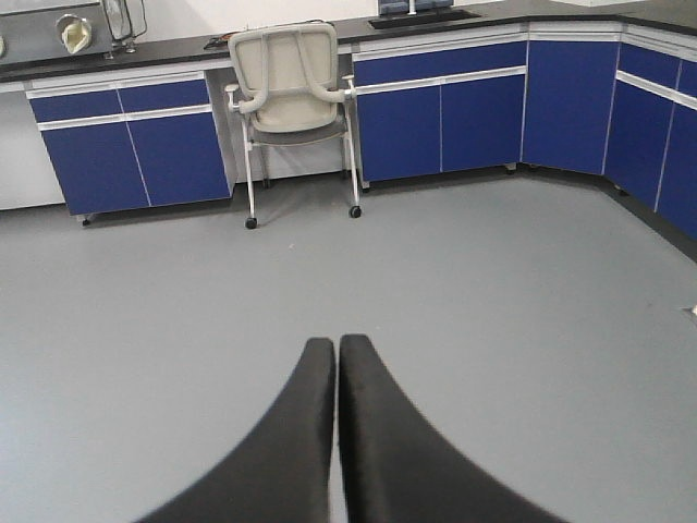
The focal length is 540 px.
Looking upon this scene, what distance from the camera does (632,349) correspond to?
1.53 metres

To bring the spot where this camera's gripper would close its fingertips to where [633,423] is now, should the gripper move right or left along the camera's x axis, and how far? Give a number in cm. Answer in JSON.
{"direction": "right", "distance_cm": 71.5}

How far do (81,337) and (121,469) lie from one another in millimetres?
665

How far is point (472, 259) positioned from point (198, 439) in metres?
1.16

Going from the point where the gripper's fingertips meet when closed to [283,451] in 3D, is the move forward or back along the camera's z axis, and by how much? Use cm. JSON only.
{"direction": "back", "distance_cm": 4.8}

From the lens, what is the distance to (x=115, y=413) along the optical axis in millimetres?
1504

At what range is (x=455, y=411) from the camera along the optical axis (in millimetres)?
1386

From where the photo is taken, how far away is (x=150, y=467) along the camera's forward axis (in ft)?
4.35

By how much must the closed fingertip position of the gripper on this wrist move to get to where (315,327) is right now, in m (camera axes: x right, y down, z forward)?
(-0.068, 0.268, 1.634)

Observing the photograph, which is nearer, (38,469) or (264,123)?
(38,469)

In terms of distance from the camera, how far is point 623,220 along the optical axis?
85.75 inches

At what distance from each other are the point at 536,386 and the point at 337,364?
4.870ft

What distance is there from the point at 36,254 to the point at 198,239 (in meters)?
0.75

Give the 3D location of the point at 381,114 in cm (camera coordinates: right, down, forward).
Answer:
(21.3, -56.5, 249.2)

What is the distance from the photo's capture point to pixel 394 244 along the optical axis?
7.205 ft

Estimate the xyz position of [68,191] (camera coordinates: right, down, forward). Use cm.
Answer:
(-126.3, -21.3, 254.8)

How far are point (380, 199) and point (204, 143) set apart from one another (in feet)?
2.87

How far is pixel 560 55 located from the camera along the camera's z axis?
7.621 ft

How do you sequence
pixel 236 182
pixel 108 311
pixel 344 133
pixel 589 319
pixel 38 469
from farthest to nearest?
pixel 236 182
pixel 344 133
pixel 108 311
pixel 589 319
pixel 38 469

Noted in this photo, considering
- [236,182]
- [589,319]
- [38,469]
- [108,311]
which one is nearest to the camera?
[38,469]

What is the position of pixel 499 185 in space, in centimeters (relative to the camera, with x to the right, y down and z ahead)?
(79.2, -24.6, 260.6)

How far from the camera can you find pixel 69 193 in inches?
100.59

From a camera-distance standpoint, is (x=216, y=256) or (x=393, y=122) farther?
(x=393, y=122)

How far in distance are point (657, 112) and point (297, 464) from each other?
2.29 m

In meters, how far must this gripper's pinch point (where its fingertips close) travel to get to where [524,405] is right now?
1.41

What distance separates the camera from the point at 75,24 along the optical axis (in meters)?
2.35

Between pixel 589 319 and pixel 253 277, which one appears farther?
pixel 253 277
